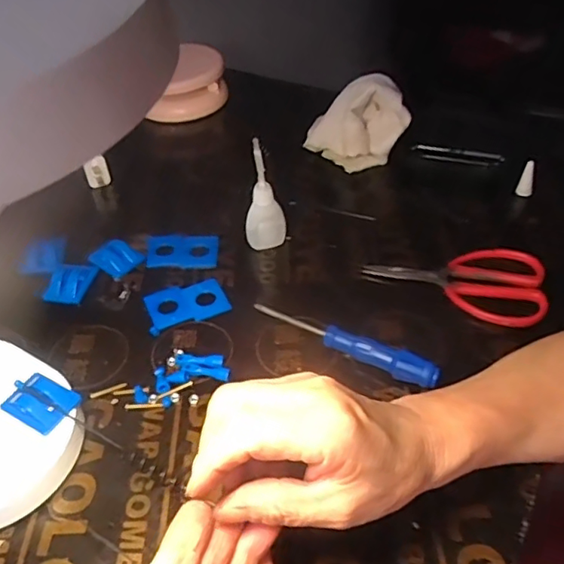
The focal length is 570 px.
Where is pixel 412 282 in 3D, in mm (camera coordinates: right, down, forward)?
(111, 0, 481)

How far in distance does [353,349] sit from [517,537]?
0.160m

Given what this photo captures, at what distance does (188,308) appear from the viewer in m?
0.475

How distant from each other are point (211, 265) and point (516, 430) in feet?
0.963

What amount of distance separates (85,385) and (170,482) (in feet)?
0.381

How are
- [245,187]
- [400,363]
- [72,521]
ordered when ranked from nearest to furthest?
1. [72,521]
2. [400,363]
3. [245,187]

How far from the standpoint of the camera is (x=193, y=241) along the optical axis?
0.537 meters

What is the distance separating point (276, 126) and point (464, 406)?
45.9cm

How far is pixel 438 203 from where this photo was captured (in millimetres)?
565

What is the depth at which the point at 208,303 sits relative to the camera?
47.8 centimetres

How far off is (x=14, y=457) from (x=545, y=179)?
530 mm

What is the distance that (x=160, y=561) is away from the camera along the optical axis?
0.248 meters

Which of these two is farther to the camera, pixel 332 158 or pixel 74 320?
pixel 332 158

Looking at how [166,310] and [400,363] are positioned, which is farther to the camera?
[166,310]

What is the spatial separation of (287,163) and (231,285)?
0.608 feet

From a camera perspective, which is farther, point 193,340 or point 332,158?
point 332,158

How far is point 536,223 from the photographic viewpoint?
20.61 inches

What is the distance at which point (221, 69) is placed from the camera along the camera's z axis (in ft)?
2.325

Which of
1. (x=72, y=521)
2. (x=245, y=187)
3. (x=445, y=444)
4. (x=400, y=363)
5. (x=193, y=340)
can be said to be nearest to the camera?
(x=445, y=444)

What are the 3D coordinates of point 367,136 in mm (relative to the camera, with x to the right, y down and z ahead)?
(88, -150, 583)

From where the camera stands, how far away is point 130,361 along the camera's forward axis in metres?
0.438

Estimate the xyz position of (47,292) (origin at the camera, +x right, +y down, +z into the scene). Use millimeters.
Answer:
(-204, 9, 495)

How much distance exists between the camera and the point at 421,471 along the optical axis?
0.942 feet
